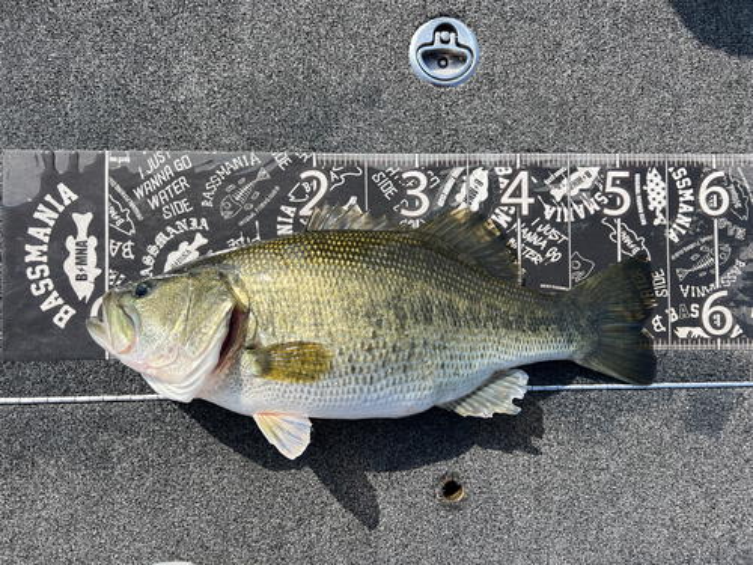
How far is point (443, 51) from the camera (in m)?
0.56
